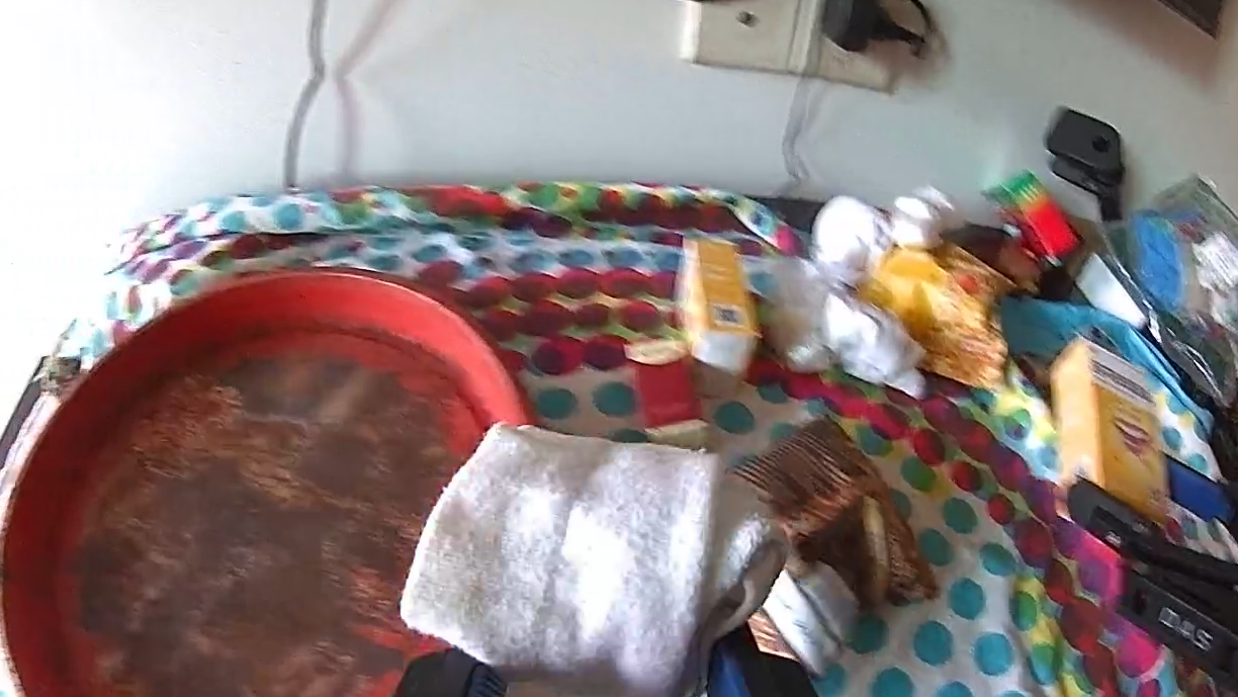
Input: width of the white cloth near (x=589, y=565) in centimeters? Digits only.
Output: 5.9
